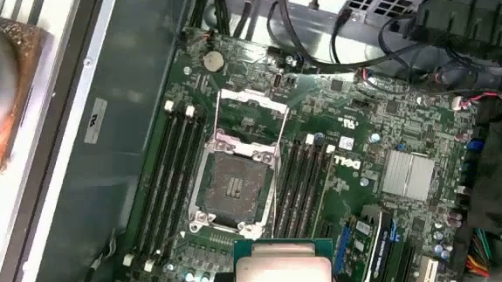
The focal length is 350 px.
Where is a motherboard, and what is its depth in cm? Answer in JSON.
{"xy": [268, 148], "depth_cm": 33.5}
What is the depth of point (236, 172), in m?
0.337
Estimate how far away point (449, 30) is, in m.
0.276
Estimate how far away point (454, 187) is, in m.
0.342
